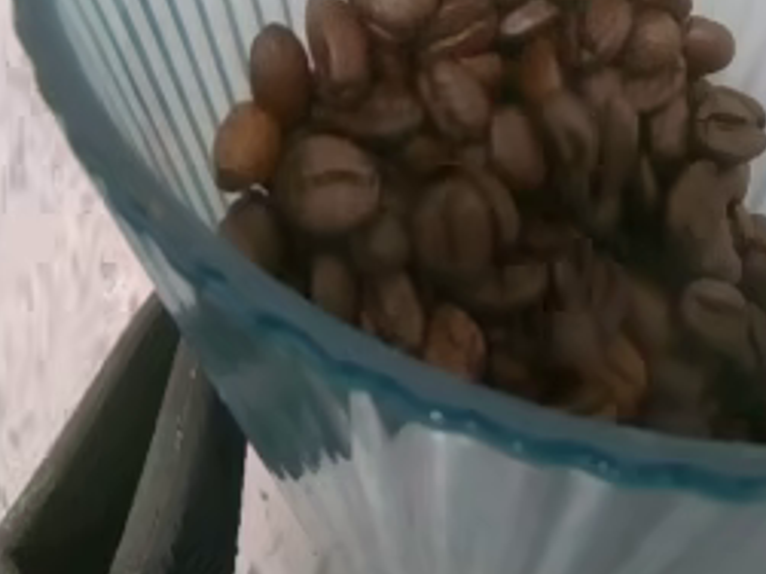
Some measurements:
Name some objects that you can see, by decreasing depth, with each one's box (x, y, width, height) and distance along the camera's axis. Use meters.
brown coffee bean: [681, 15, 54, 61], 0.127 m
brown coffee bean: [418, 58, 73, 86], 0.110 m
brown coffee bean: [488, 107, 58, 85], 0.110 m
brown coffee bean: [247, 24, 64, 104], 0.110 m
brown coffee bean: [214, 101, 67, 91], 0.107 m
brown coffee bean: [275, 134, 106, 104], 0.106 m
brown coffee bean: [421, 302, 67, 80], 0.105 m
brown coffee bean: [220, 192, 67, 83], 0.105 m

